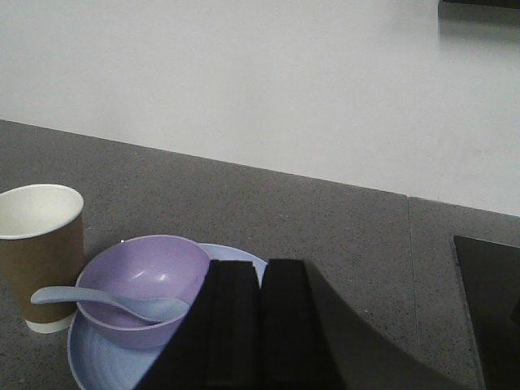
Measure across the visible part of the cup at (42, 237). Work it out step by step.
True size ≈ 14.9 cm
Endpoints: (42, 184), (42, 332)
Size in pixels = 332 − 184 = 148 px
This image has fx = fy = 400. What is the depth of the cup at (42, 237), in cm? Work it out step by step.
Distance = focal length × true size / size in pixels = 400 × 14.9 / 148 = 40.3 cm
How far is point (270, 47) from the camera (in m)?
0.65
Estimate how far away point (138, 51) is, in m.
0.72
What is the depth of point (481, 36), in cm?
56.6
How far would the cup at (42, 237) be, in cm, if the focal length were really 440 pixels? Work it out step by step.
Distance = focal length × true size / size in pixels = 440 × 14.9 / 148 = 44.3 cm
